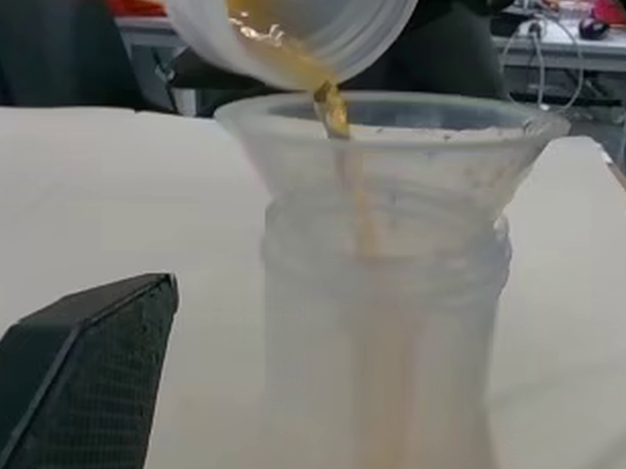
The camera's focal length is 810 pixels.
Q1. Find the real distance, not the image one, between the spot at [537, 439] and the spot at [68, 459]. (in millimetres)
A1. 252 mm.

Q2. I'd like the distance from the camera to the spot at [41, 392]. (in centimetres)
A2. 6.7 cm.

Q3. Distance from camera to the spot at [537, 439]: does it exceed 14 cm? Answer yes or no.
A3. Yes.

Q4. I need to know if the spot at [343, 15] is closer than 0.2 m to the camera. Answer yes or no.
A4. Yes.

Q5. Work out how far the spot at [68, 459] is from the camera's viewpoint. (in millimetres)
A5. 69 mm.

